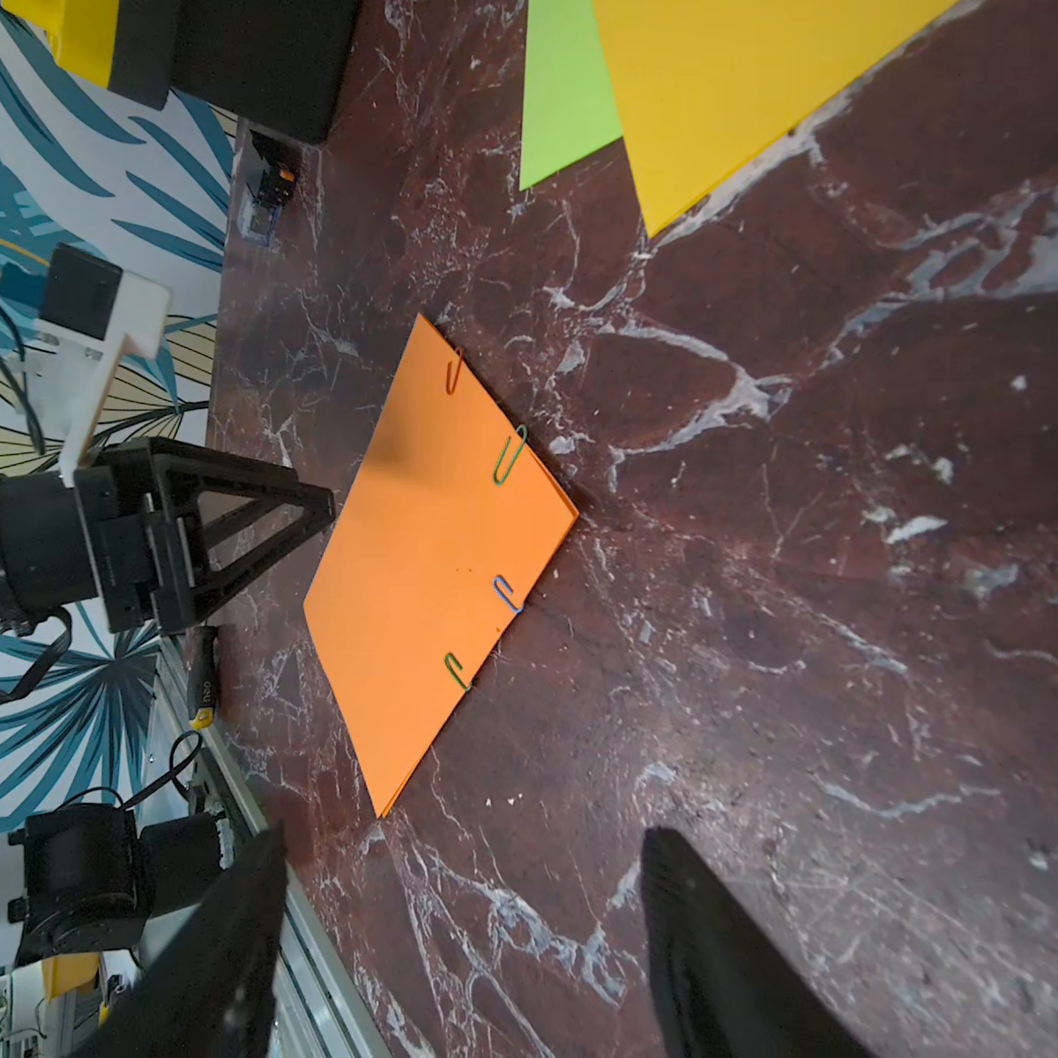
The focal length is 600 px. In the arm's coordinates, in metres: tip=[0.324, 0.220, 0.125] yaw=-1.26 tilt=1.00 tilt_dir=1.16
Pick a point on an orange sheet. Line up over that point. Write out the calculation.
Orange sheet: at (415, 597)
Spot straight below the gripper: (775, 750)
Gap right in the picture ≈ -0.179 m
Gap up in the picture ≈ 0.042 m
Picture right, in the arm's axes = (cos(yaw), sin(yaw)) = (cos(-1.26), sin(-1.26)) = (0.306, -0.952)
Picture up, in the arm's axes = (-sin(yaw), cos(yaw)) = (0.952, 0.306)
Move = gap right × picture right + gap up × picture up = -0.179 × (0.306, -0.952) + 0.042 × (0.952, 0.306) = (-0.015, 0.183) m
Goal = tip + move = (0.324, 0.220) + (-0.015, 0.183) = (0.309, 0.403) m
Length of the move = √((-0.015)² + 0.183²) = 0.184 m
Lined up already (within 0.02 m)? 0.184 ≥ 0.02, so no
